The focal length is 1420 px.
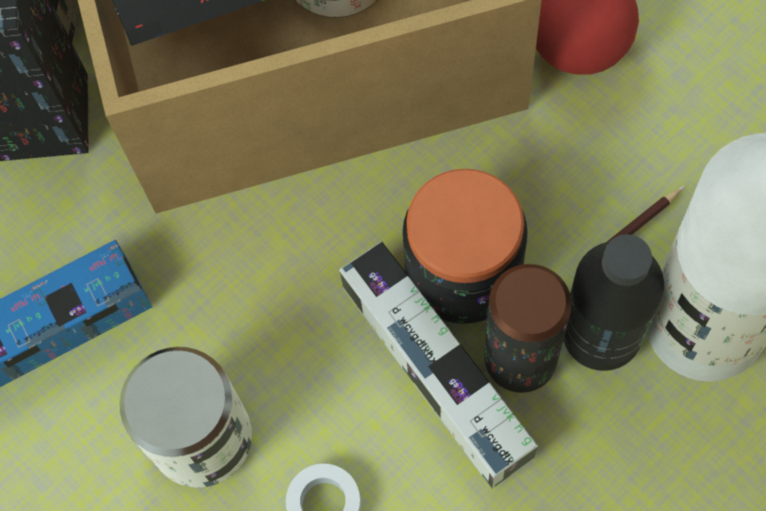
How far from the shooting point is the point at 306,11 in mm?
1143

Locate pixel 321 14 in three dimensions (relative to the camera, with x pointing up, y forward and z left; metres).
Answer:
(0.192, 1.135, 0.049)

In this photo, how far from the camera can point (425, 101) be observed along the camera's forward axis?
3.425 ft

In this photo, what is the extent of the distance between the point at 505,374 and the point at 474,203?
0.403 feet

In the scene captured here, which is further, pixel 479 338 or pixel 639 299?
pixel 479 338

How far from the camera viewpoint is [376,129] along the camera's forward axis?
106.5cm

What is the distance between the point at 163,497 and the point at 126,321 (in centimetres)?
13.7

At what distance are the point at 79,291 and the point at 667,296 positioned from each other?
1.368 feet

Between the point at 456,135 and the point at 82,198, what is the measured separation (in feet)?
0.96

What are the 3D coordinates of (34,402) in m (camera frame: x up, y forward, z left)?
(-0.108, 1.042, 0.256)

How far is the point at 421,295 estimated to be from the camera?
101.3 centimetres

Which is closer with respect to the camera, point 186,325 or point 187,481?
point 187,481

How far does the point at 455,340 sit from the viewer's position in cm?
100.0

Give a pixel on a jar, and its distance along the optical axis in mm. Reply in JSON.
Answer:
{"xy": [463, 241], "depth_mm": 965}

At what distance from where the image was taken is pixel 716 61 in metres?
1.12

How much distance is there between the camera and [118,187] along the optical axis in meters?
1.10

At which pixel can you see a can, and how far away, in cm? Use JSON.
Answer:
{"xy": [186, 417], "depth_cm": 92.0}

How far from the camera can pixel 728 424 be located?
101.5 centimetres

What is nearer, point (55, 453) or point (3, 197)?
point (55, 453)
